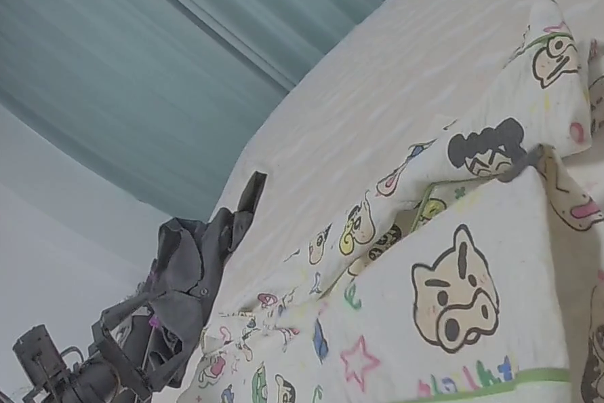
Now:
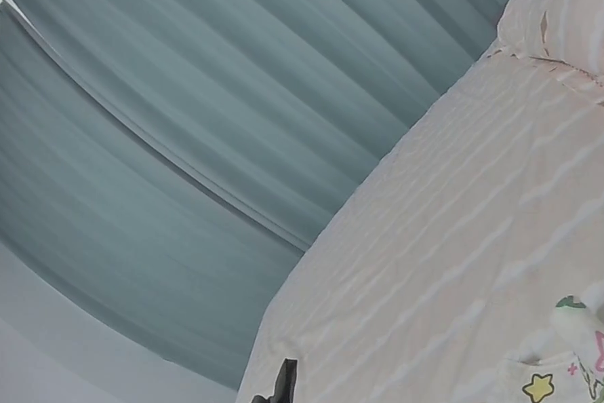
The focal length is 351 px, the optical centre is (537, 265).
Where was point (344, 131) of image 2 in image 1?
out of view
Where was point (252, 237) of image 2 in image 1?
[240, 72]
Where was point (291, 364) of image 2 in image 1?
[260, 178]
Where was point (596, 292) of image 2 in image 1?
hidden
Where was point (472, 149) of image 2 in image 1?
out of view
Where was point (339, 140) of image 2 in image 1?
out of view
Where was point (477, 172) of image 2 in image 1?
out of view
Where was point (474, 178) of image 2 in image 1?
out of view
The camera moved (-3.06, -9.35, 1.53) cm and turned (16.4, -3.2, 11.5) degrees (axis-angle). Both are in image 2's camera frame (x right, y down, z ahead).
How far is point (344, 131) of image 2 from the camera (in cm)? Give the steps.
Match in image 1: out of view, so can't triangulate
Depth by eye ≈ 134.6 cm
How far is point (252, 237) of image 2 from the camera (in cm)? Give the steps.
Match in image 1: (240, 72)
Lens distortion: too large to triangulate
Depth by eye ≈ 146.6 cm
